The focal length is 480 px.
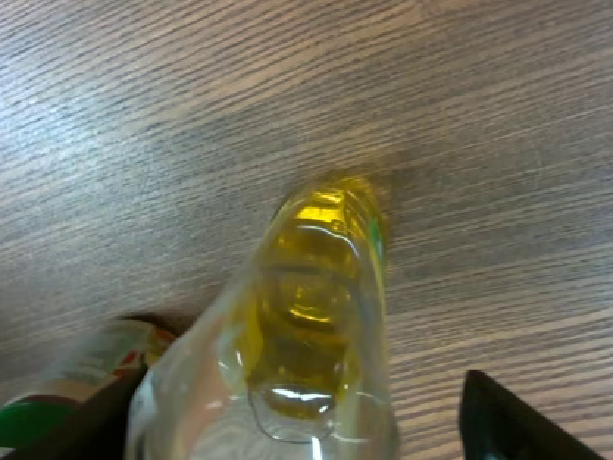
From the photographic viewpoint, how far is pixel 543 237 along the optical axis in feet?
0.590

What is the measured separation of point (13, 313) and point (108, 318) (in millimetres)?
49

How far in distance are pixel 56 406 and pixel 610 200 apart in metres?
0.204

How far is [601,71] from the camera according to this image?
16.1cm

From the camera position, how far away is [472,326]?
19.4cm

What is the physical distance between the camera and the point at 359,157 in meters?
0.181

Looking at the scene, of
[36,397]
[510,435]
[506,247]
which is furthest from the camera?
[506,247]

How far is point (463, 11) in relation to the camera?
0.529 ft

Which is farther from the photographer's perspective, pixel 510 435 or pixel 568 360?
pixel 568 360

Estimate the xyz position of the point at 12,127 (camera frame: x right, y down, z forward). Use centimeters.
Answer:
(-12.4, -4.4, 19.9)

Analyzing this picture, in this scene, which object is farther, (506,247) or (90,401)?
(506,247)

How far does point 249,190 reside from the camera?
0.191 m

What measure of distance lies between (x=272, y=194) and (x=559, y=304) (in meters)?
0.121

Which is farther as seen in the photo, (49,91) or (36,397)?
(49,91)

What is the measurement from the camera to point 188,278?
0.679ft

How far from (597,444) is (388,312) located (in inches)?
4.15

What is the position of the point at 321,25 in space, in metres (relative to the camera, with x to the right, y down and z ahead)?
(0.005, -0.074, 0.169)

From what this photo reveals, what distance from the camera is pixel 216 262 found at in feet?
0.664

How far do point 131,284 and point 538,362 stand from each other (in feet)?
0.577

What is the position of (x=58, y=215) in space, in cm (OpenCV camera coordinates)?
(-10.9, -0.6, 20.7)

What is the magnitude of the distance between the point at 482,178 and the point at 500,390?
0.362 feet

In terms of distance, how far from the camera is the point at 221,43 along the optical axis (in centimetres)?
17.6

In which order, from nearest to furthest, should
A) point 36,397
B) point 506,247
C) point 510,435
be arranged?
1. point 510,435
2. point 36,397
3. point 506,247
